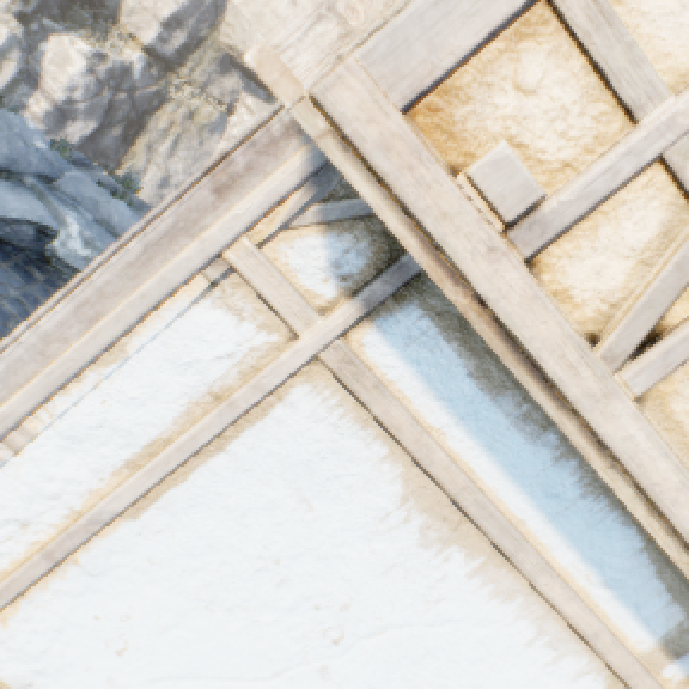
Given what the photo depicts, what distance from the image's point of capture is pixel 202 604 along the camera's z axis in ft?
9.43

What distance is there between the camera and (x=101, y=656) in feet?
9.79

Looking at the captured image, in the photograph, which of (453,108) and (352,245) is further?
(352,245)

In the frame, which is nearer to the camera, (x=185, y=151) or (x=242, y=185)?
(x=242, y=185)

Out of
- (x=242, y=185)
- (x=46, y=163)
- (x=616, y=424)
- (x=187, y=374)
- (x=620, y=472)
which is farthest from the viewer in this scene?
(x=46, y=163)

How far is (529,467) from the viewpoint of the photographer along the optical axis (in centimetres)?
257

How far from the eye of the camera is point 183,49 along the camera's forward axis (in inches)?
1202

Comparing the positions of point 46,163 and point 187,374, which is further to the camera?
point 46,163

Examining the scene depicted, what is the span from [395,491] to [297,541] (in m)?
0.39

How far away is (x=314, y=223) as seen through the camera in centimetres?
239

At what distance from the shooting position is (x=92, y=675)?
302 cm

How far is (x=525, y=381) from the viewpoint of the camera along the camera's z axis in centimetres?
191

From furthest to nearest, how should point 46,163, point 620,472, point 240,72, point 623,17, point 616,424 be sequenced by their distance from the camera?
point 240,72, point 46,163, point 620,472, point 616,424, point 623,17

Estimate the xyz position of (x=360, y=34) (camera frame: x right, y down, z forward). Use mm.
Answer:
(44, -684, 1680)

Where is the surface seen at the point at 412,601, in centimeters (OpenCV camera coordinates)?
(26, 92, 278)

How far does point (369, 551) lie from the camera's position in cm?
274

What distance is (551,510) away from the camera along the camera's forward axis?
8.56 ft

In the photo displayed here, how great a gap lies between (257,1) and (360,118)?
34 cm

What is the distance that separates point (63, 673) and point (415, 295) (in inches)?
74.2

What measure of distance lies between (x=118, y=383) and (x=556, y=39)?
174cm

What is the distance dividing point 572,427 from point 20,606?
6.81 ft

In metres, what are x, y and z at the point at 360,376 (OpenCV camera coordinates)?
(0.07, 0.10, 2.49)

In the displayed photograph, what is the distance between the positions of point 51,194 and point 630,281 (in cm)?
821
